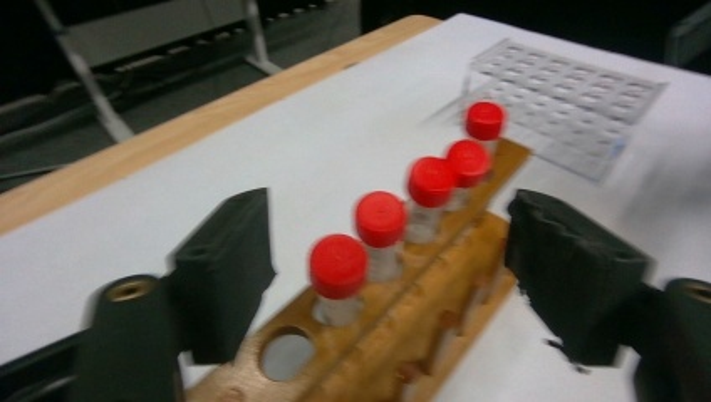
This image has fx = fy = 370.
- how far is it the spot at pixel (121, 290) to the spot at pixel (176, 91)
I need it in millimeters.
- about 1908 mm
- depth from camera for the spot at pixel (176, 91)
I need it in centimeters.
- about 171.1 cm
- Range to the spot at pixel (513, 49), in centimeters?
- about 38.6 cm
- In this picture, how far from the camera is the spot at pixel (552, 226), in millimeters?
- about 77 mm
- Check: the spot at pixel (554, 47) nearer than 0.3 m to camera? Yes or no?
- no
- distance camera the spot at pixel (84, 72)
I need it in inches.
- about 52.2 in
